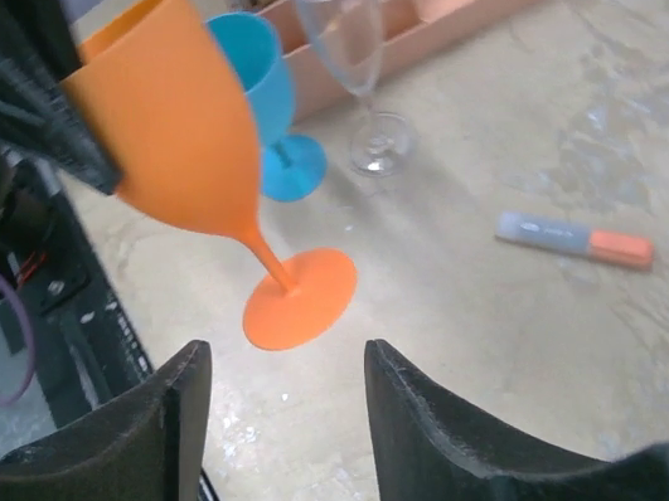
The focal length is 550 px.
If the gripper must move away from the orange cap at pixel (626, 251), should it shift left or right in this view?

Left

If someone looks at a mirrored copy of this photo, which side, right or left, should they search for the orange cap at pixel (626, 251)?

Left

